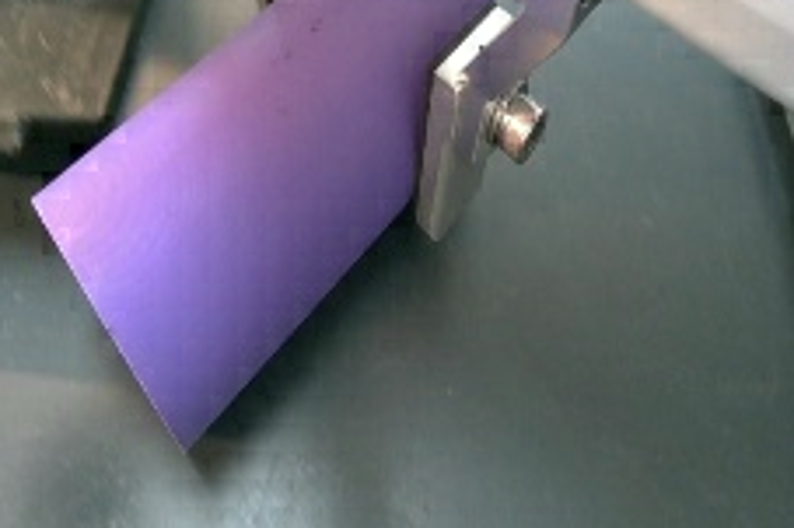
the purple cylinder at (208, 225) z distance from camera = 11.0cm
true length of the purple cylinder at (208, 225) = 9.1cm
